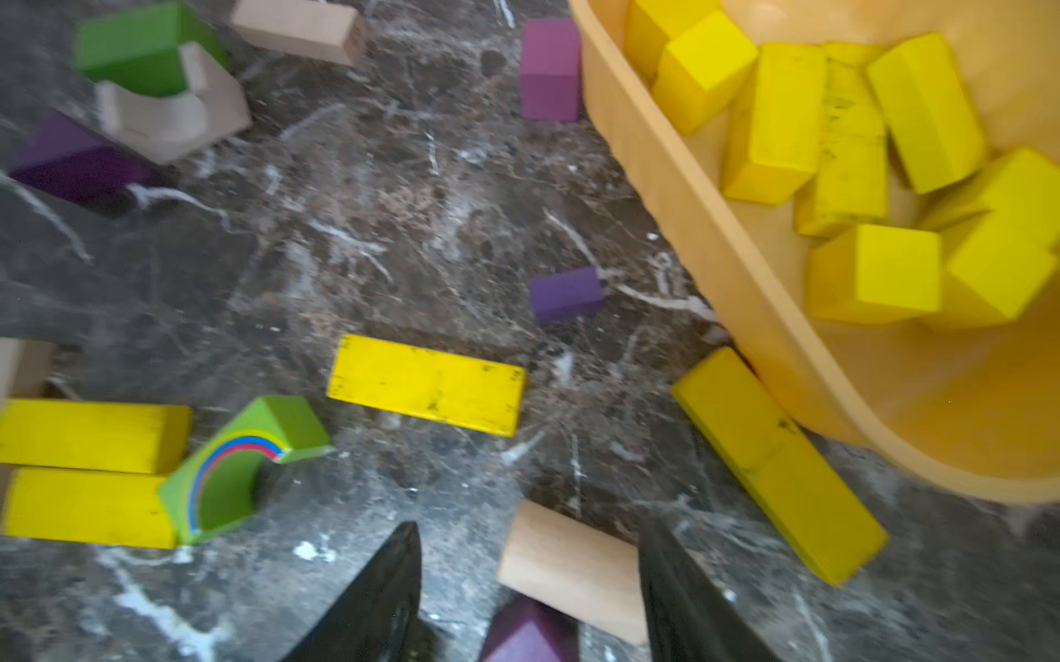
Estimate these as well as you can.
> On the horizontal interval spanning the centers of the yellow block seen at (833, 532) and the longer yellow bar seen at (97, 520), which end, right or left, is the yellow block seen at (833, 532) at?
right
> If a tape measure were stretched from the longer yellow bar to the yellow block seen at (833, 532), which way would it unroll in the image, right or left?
right
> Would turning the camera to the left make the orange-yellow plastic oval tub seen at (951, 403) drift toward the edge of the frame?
yes
